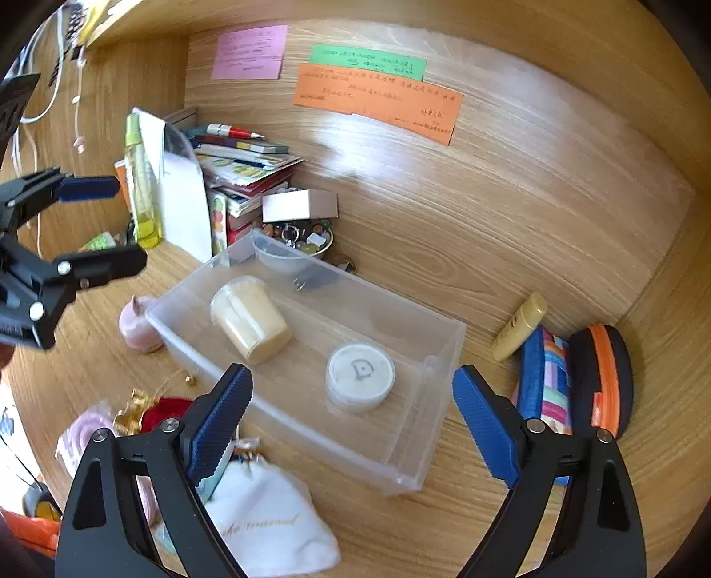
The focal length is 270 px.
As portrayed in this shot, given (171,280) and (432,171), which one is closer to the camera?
(432,171)

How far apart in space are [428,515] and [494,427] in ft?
0.631

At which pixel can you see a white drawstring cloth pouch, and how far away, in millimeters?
(271, 520), 134 millimeters

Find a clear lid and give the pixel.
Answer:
(225,291)

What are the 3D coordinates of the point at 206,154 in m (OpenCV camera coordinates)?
(-0.193, -0.190, 0.297)

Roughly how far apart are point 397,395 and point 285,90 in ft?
1.319

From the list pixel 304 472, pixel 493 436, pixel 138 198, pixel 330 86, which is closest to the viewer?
pixel 493 436

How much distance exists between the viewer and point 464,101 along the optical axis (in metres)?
0.215

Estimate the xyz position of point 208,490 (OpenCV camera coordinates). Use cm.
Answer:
(-9.8, 13.4, 13.5)

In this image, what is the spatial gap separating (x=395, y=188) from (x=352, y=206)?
0.066 meters

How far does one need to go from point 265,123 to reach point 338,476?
439mm

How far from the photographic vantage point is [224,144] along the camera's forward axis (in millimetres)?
309

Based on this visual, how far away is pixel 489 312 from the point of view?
34.4 centimetres

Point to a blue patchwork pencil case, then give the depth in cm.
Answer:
(545,383), 22.7 cm

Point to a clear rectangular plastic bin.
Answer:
[307,369]

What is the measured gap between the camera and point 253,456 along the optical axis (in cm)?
18.1

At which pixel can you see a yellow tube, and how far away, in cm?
(520, 327), 28.0 cm

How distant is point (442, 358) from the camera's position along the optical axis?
0.261m

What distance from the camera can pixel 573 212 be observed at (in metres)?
0.221

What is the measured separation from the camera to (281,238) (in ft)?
1.064

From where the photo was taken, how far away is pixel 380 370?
0.249 meters

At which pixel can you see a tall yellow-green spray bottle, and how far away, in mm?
(141, 182), 290 mm

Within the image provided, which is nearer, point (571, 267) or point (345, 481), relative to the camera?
point (345, 481)
